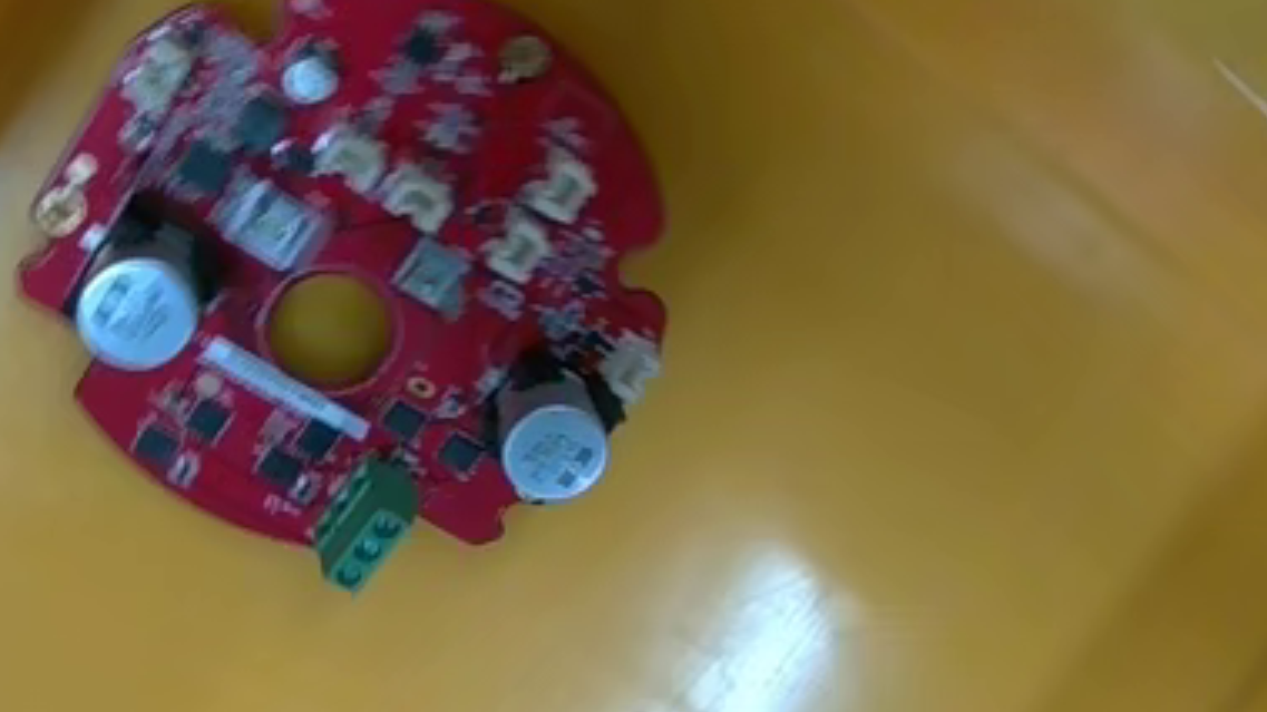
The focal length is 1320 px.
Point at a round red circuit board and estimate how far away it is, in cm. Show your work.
Position in the image: (346, 282)
Endpoints: (142, 463), (558, 47)
Span in pixels = sqrt((558 - 142)**2 + (463 - 47)**2) = 588 px
Physical span ~ 8.8 cm
Depth = focal length * physical span / span in pixels = 1320 * 8.8 / 588 = 19.8 cm
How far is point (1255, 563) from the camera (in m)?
0.255
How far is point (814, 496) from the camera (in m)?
0.231
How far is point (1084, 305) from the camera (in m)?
0.230
